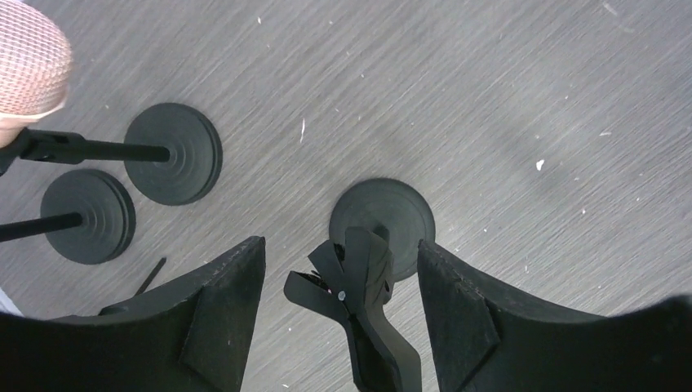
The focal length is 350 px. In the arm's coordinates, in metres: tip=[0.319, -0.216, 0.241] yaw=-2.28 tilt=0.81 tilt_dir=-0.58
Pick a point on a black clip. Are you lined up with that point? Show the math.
Black clip: at (344, 291)
Going straight down, the gripper lands at: (344, 234)
Error right in the image ≈ 0.001 m
Error up in the image ≈ -0.023 m
Image right, in the arm's axes = (cos(yaw), sin(yaw)) = (cos(-2.28), sin(-2.28)) = (-0.651, -0.759)
Image up, in the arm's axes = (-sin(yaw), cos(yaw)) = (0.759, -0.651)
Move = error right · image right + error up · image up = 0.001 · (-0.651, -0.759) + (-0.023) · (0.759, -0.651) = (-0.018, 0.014) m
New position = tip + move = (0.319, -0.216) + (-0.018, 0.014) = (0.301, -0.202) m
Length of the move = √((-0.018)² + 0.014²) = 0.023 m
Lined up (within 0.02 m)? 0.023 ≥ 0.02, so no
